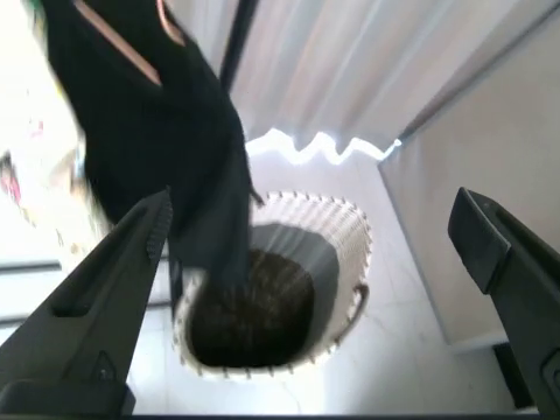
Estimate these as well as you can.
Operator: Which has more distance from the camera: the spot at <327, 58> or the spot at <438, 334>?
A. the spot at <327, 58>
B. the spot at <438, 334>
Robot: B
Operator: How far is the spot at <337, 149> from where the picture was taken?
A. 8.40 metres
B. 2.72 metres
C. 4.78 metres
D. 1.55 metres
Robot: D
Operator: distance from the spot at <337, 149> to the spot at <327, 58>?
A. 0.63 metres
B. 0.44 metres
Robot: B
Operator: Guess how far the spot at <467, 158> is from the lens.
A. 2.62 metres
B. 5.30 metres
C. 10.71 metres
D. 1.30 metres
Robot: D
